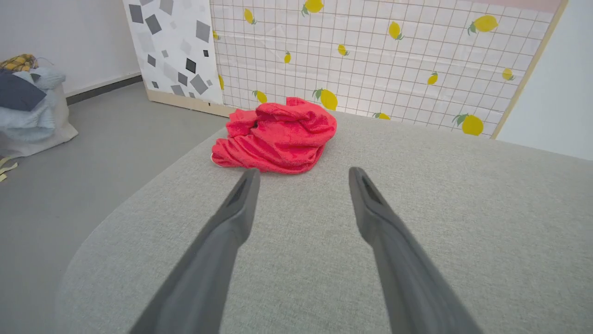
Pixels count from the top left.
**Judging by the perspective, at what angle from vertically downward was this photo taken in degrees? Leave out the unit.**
51

